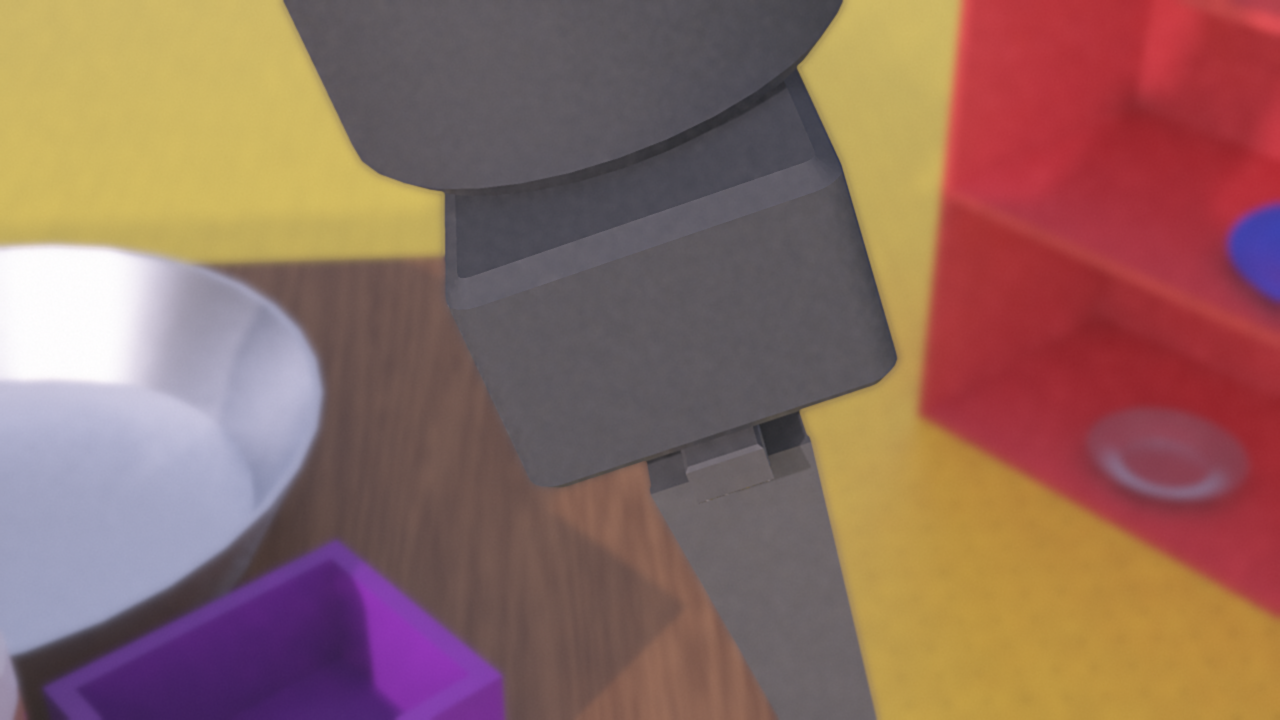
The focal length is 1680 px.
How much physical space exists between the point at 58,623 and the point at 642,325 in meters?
0.377

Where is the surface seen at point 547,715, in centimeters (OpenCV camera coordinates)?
(-2.7, 10.3, 48.7)

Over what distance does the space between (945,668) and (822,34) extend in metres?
1.286

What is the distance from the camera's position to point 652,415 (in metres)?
0.202

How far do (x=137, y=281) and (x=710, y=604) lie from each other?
255 mm

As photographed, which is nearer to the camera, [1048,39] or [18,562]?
[18,562]

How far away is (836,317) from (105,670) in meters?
0.310

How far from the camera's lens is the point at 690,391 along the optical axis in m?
0.201

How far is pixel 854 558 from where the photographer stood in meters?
1.557

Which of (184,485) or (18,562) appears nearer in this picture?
(18,562)

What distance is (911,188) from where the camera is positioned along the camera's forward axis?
2.201 m

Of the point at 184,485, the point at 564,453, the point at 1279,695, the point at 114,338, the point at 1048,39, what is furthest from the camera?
the point at 1048,39

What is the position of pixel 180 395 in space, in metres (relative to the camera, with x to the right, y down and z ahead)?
(-0.170, 0.013, 0.619)

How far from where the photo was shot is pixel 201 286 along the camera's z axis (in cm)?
61.6

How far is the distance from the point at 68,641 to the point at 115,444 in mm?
152

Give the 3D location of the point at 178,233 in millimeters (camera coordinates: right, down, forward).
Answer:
(-577, -158, 2097)

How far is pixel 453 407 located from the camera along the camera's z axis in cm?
62.2

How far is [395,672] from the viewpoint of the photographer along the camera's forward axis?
47.9 centimetres

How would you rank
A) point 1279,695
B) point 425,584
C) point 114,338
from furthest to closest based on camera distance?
point 1279,695, point 114,338, point 425,584

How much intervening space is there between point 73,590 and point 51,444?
0.279 ft

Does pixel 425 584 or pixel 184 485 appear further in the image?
pixel 184 485

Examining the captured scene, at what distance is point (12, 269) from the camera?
631 mm

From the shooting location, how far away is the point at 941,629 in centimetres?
147.4
